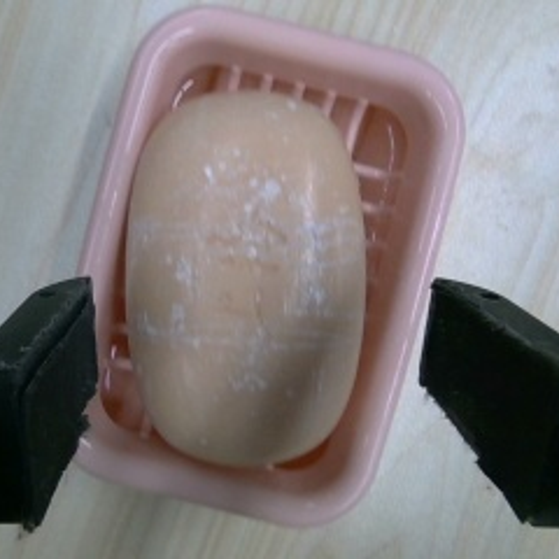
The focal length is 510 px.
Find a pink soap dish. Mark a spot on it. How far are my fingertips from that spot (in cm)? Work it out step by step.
Where the fingertips would meet: pixel (259, 313), depth ≈ 11.4 cm
Pink soap dish: pixel (427, 140), depth ≈ 12.4 cm
Ahead = object depth - fingertip depth = 12.4 - 11.4 = 1.0 cm
Right of the fingertips ≈ 4.2 cm
Down from the fingertips ≈ -4.2 cm
Distance = sqrt(ahead^2 + right^2 + down^2) = sqrt(1.0^2 + 4.2^2 + (-4.2)^2) = 6.0 cm
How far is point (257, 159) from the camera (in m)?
0.113
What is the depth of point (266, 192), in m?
0.112
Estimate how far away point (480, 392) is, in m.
0.084
